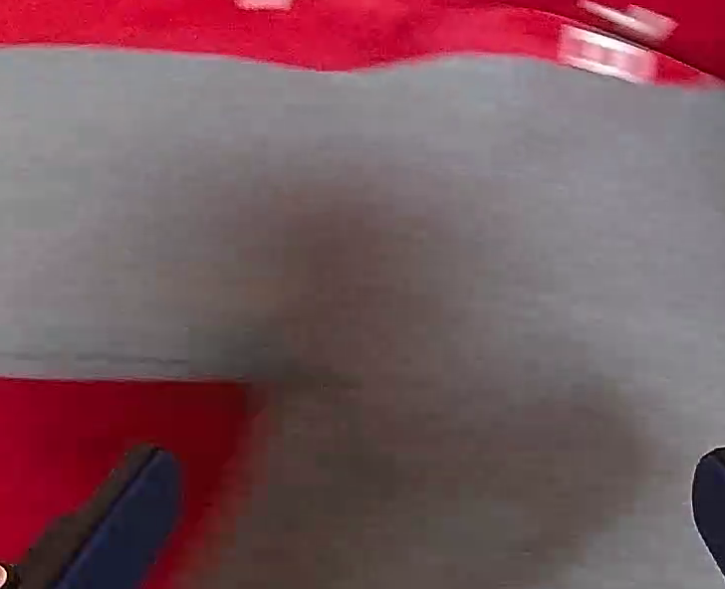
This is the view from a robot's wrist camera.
distance camera the surface at (614, 329)
Answer: 18.6 cm
Please report the distance between the lens and the surface at (332, 495).
Answer: 15.3 cm
i need the depth for the grey garment seen at (427, 271)
Answer: 18.7 cm
What's the straight distance from the surface at (670, 27) over to the grey garment seen at (427, 271)?
Answer: 21.0 cm
depth from camera for the surface at (677, 438)
Answer: 16.9 cm
Please determine how far apart the surface at (47, 418) and the surface at (25, 432) are.
Answer: 1.0 cm
What depth does the camera see the surface at (670, 27) at?
Answer: 27.1 cm
Along the viewing direction, how far away is the surface at (315, 426)?
Answer: 16.2 cm
